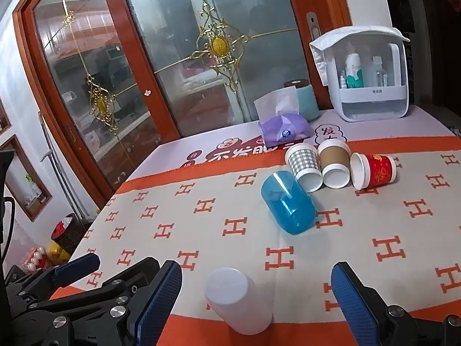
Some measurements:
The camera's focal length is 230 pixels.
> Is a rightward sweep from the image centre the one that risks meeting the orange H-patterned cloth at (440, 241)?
Yes
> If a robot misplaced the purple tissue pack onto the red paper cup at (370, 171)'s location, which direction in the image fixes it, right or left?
Left
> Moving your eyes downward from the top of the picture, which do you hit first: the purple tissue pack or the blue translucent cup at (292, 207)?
The purple tissue pack
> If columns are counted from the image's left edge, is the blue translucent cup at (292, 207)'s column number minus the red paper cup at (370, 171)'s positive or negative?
Negative
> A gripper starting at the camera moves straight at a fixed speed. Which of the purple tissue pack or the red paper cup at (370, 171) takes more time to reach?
The purple tissue pack
